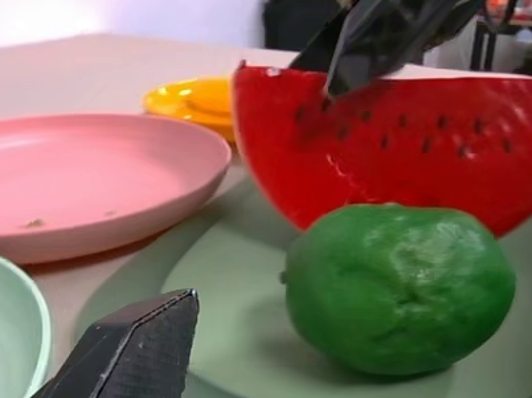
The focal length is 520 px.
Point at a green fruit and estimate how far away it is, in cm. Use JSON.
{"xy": [400, 290], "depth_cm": 14.2}
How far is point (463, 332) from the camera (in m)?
0.15
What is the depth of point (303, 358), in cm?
17.6
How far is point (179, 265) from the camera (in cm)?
22.9
